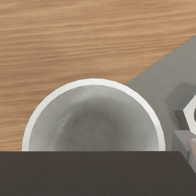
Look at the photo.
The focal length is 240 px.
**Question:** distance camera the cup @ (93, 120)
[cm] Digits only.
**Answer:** 21.0

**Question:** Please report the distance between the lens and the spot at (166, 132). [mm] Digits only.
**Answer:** 216

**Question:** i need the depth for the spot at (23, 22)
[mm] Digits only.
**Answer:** 221

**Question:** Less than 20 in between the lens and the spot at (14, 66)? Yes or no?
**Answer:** Yes.

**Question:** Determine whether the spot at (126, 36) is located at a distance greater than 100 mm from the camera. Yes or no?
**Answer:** Yes.

